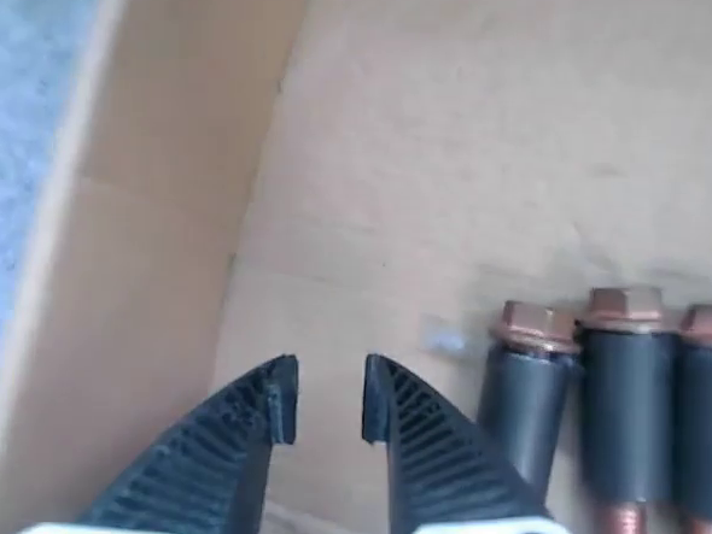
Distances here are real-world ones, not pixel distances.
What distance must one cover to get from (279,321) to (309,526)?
0.06 meters

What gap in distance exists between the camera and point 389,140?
0.17 m

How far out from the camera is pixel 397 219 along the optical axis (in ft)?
0.54

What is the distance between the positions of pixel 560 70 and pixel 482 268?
60 mm

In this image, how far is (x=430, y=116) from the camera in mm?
165

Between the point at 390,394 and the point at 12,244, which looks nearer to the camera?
the point at 390,394

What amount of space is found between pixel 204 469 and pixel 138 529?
1.4cm

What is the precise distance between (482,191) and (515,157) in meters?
0.01

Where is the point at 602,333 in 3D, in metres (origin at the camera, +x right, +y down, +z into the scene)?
(0.063, 0.017, 0.142)

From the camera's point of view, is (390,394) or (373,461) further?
(373,461)

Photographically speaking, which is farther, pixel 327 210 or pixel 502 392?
pixel 327 210

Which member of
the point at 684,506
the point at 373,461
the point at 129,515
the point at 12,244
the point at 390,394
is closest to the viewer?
the point at 129,515

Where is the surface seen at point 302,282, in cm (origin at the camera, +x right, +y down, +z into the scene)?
(-1.7, 0.5, 17.2)

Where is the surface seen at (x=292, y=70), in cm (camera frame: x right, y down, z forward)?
(-2.1, -6.4, 17.8)

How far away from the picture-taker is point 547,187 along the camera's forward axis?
15.6cm

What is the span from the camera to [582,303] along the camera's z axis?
0.498ft

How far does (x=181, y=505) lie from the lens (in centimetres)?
8.1

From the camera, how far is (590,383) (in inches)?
5.65

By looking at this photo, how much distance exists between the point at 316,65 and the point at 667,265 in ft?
0.39

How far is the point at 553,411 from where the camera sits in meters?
0.14

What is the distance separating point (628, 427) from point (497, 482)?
0.06 meters

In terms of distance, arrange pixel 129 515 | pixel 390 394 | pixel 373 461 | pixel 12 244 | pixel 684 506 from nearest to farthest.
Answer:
pixel 129 515
pixel 390 394
pixel 684 506
pixel 373 461
pixel 12 244

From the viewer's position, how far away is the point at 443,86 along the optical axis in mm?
165
